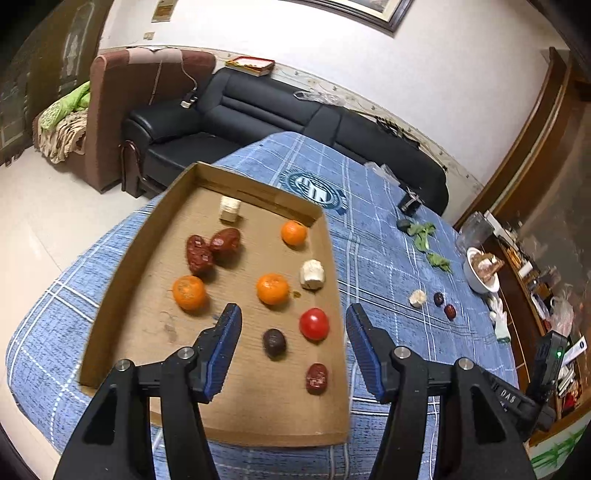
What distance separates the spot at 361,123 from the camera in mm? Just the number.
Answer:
1213
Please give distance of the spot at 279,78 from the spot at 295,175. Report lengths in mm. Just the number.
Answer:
1358
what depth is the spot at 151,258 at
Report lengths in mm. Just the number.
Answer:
200
